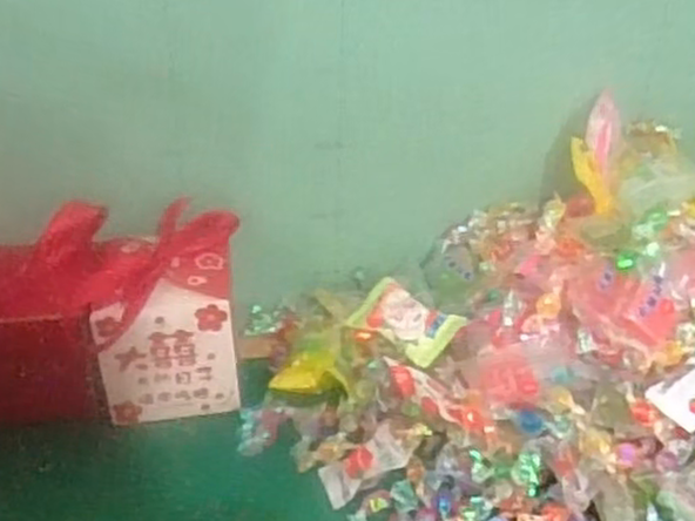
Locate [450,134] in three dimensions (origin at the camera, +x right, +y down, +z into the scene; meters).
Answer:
(0.068, -0.084, 0.588)

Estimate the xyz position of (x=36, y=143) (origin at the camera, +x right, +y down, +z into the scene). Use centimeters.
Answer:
(-18.8, -7.1, 53.4)

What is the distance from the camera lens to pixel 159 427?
55.4cm

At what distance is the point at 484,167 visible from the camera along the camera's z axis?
0.602 metres

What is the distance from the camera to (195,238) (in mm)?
559

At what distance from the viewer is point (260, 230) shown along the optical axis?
60.0 cm

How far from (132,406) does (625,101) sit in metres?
0.374

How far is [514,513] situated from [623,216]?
18.7 cm

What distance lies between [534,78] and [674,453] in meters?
0.247

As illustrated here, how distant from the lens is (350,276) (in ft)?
2.063

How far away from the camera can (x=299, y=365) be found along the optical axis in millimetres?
571

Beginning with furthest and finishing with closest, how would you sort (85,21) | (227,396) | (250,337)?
(250,337) > (227,396) > (85,21)

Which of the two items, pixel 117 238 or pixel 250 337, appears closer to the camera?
pixel 117 238

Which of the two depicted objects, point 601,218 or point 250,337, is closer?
point 601,218

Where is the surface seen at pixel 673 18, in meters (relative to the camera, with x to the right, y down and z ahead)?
(0.208, -0.155, 0.568)

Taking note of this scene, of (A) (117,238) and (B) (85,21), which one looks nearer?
(B) (85,21)

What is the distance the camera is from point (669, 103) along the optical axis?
0.593 m

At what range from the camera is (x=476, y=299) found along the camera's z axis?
58.1 centimetres

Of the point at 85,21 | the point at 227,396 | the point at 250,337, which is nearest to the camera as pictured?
the point at 85,21

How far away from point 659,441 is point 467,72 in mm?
253

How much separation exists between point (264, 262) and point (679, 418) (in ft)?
0.939

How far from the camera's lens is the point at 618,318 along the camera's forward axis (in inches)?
20.17

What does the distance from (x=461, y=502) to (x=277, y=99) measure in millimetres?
265
